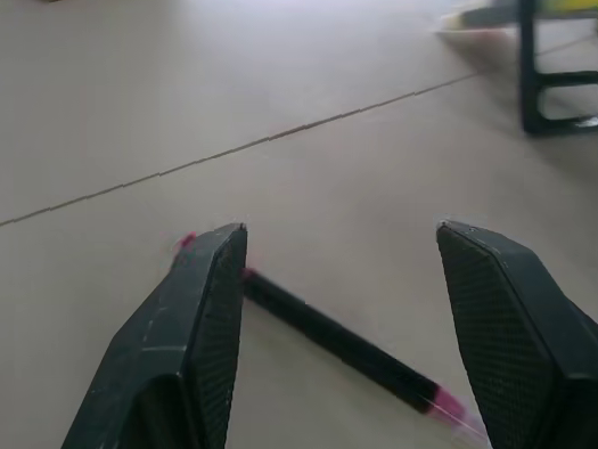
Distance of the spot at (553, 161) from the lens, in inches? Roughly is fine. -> 10 inches
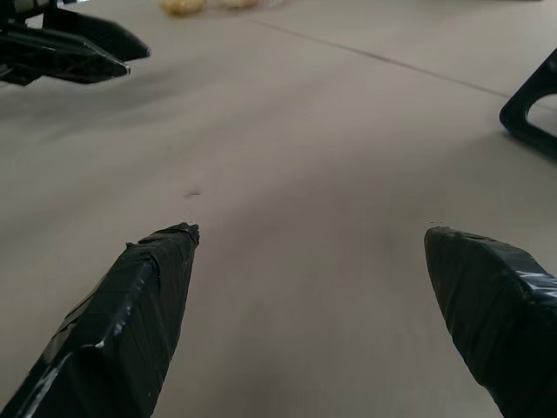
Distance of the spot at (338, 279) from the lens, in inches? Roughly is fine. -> 5 inches
